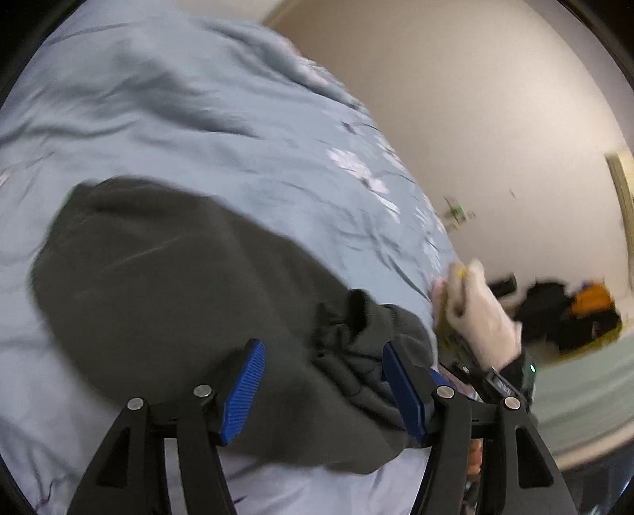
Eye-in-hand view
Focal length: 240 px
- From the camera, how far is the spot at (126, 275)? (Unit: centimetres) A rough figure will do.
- 12cm
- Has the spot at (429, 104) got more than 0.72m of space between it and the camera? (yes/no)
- yes
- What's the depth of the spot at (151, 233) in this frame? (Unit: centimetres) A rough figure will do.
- 14cm
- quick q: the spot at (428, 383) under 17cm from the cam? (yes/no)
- yes
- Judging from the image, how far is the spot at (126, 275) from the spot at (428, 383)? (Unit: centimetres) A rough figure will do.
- 17cm
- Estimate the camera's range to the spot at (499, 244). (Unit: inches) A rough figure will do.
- 59in
